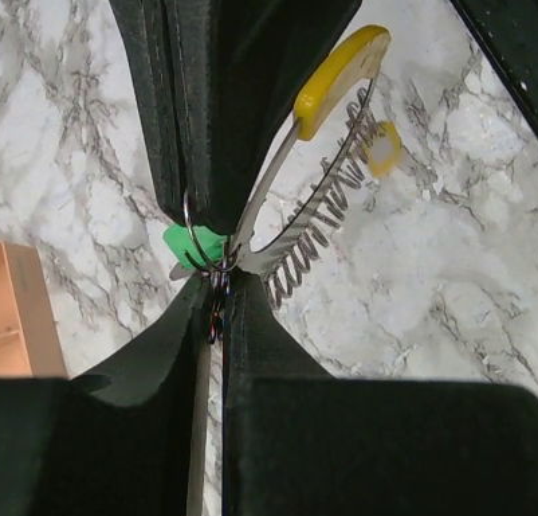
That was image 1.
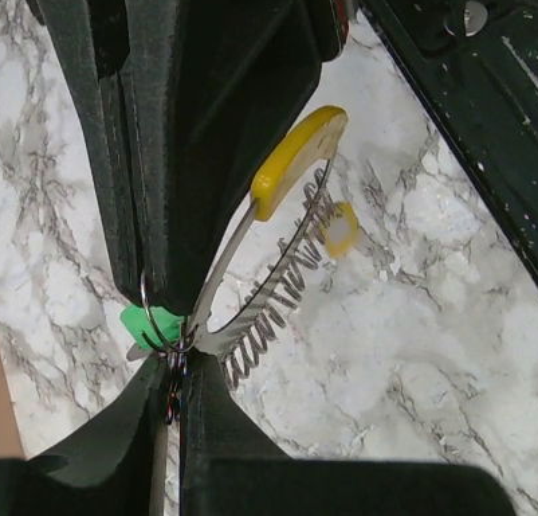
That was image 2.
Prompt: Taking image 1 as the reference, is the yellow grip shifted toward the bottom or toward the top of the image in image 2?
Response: toward the bottom

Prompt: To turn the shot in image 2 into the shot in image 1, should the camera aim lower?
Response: yes

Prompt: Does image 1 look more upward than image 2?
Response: no

